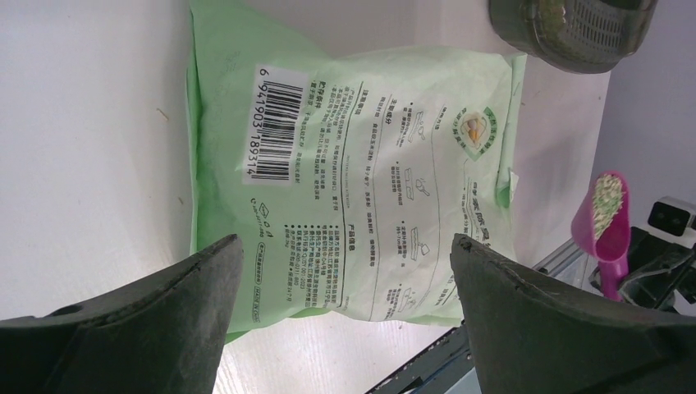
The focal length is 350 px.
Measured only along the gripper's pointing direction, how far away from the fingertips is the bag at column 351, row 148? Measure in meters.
Along the gripper's pointing direction, the bag at column 351, row 148 lies ahead of the fingertips by 0.101 m.
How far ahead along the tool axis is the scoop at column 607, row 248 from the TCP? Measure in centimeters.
The fingertips would draw level with the scoop at column 607, row 248 after a forward move of 12.2 cm.
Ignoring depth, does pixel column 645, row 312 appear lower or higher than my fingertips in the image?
Pixel column 645, row 312 is lower in the image.
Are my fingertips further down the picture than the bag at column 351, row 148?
Yes.
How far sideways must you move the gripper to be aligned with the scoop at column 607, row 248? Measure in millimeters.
Seen from the wrist camera, the scoop at column 607, row 248 is offset from the fingertips by 289 mm right.
